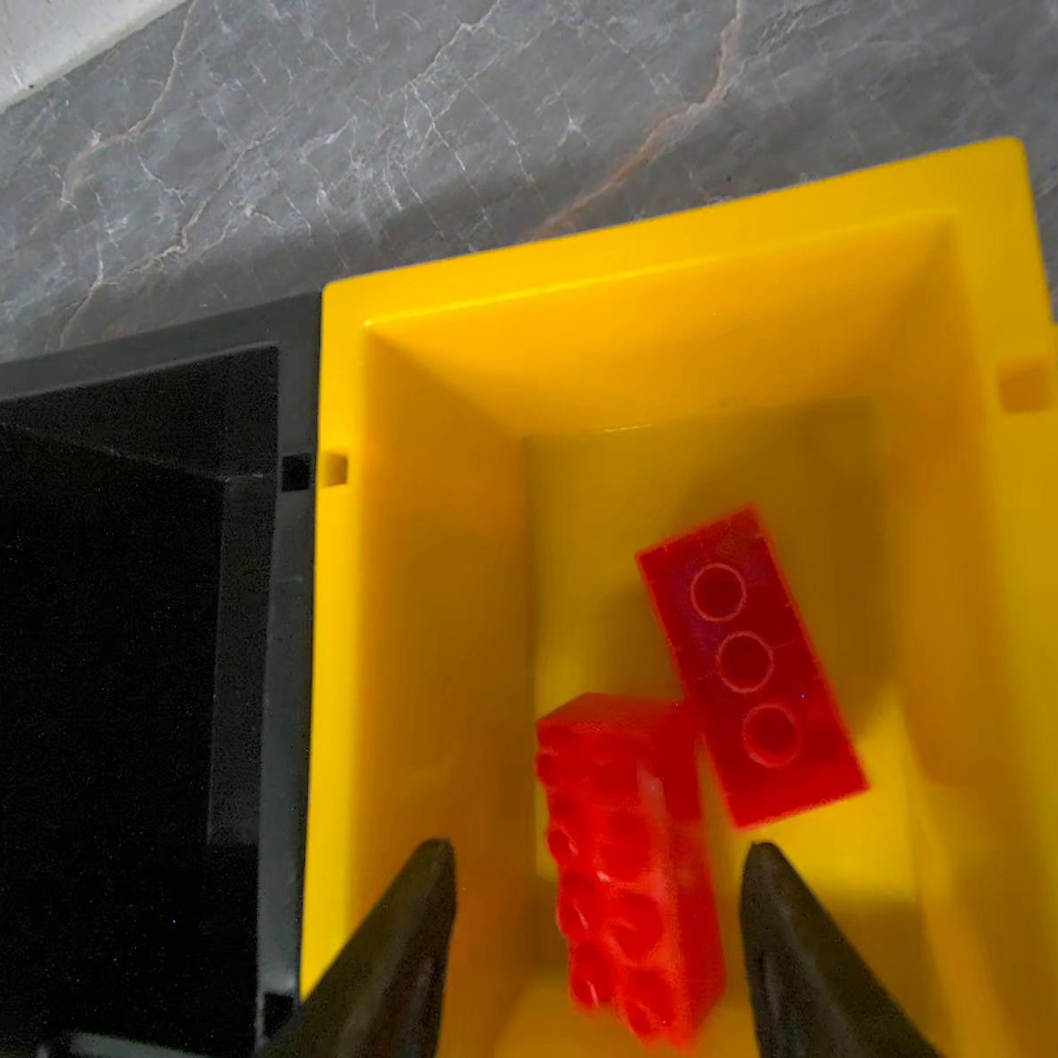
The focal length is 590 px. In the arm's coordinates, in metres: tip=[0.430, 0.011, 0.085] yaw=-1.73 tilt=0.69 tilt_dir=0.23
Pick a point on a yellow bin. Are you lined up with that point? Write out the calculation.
Yellow bin: at (615, 274)
Going straight down, the gripper lands at: (627, 826)
Offset right in the image: about 0.007 m, ignoring height (the point only appears left of the landing spot because of the viewpoint)
Offset up in the image: about 0.089 m
Image right, in the arm's axes = (cos(yaw), sin(yaw)) = (cos(-1.73), sin(-1.73)) = (-0.159, -0.987)
Image up, in the arm's axes = (-sin(yaw), cos(yaw)) = (0.987, -0.159)
Move = offset right * image right + offset up * image up = 0.007 * (-0.159, -0.987) + 0.089 * (0.987, -0.159) = (0.087, -0.021) m
Goal = tip + move = (0.430, 0.011) + (0.087, -0.021) = (0.517, -0.010) m
Distance to move = sqrt(0.087^2 + (-0.021)^2) = 0.089 m
Lined up (within 0.02 m)? 0.089 >= 0.02, so no
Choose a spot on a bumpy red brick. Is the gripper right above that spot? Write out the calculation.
Bumpy red brick: at (633, 871)
Going straight down, the gripper lands at: (627, 826)
Offset right in the image: about 0.001 m
Offset up in the image: about -0.008 m
Image right, in the arm's axes = (cos(yaw), sin(yaw)) = (cos(-1.73), sin(-1.73)) = (-0.159, -0.987)
Image up, in the arm's axes = (-sin(yaw), cos(yaw)) = (0.987, -0.159)
Move = offset right * image right + offset up * image up = 0.001 * (-0.159, -0.987) + (-0.008) * (0.987, -0.159) = (-0.008, 0.000) m
Goal = tip + move = (0.430, 0.011) + (-0.008, 0.000) = (0.422, 0.011) m
Distance to move = sqrt((-0.008)^2 + 0.000^2) = 0.008 m
Lined up (within 0.02 m)? 0.008 < 0.02, so yes
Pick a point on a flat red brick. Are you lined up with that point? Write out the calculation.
Flat red brick: at (752, 664)
Going straight down, the gripper lands at: (627, 826)
Offset right in the image: about 0.024 m
Offset up in the image: about 0.027 m
Image right, in the arm's axes = (cos(yaw), sin(yaw)) = (cos(-1.73), sin(-1.73)) = (-0.159, -0.987)
Image up, in the arm's axes = (-sin(yaw), cos(yaw)) = (0.987, -0.159)
Move = offset right * image right + offset up * image up = 0.024 * (-0.159, -0.987) + 0.027 * (0.987, -0.159) = (0.023, -0.028) m
Goal = tip + move = (0.430, 0.011) + (0.023, -0.028) = (0.453, -0.017) m
Distance to move = sqrt(0.023^2 + (-0.028)^2) = 0.036 m
Lined up (within 0.02 m)? 0.036 >= 0.02, so no
